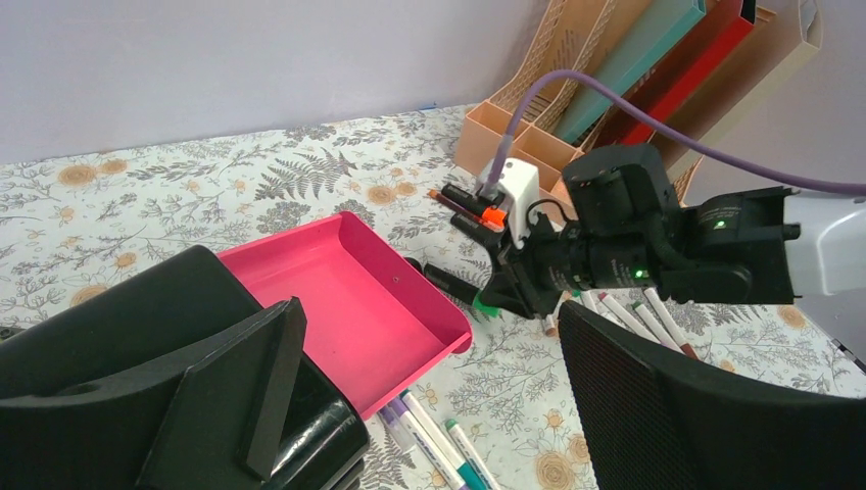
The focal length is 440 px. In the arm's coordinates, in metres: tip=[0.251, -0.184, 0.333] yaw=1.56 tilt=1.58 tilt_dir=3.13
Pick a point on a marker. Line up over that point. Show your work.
Marker: at (459, 436)
Going straight down, the gripper lands: below the picture
Error right in the picture ≈ 0.088 m
Error up in the picture ≈ 0.059 m
Picture right, in the arm's axes = (cos(yaw), sin(yaw)) = (cos(1.56), sin(1.56)) = (0.011, 1.000)
Picture up, in the arm's axes = (-sin(yaw), cos(yaw)) = (-1.000, 0.011)
Move = error right × picture right + error up × picture up = 0.088 × (0.011, 1.000) + 0.059 × (-1.000, 0.011) = (-0.058, 0.089) m
New position = tip + move = (0.251, -0.184) + (-0.058, 0.089) = (0.193, -0.095) m
Distance to move = √((-0.058)² + 0.089²) = 0.106 m
Already lined up (within 0.02 m)? 0.106 ≥ 0.02, so no
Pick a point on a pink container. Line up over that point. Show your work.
Pink container: at (386, 326)
Going straight down, the gripper lands: below the picture
Error right in the picture ≈ 0.002 m
Error up in the picture ≈ 0.116 m
Picture right, in the arm's axes = (cos(yaw), sin(yaw)) = (cos(1.56), sin(1.56)) = (0.011, 1.000)
Picture up, in the arm's axes = (-sin(yaw), cos(yaw)) = (-1.000, 0.011)
Move = error right × picture right + error up × picture up = 0.002 × (0.011, 1.000) + 0.116 × (-1.000, 0.011) = (-0.116, 0.003) m
New position = tip + move = (0.251, -0.184) + (-0.116, 0.003) = (0.135, -0.181) m
Distance to move = √((-0.116)² + 0.003²) = 0.116 m
Already lined up (within 0.02 m)? 0.116 ≥ 0.02, so no
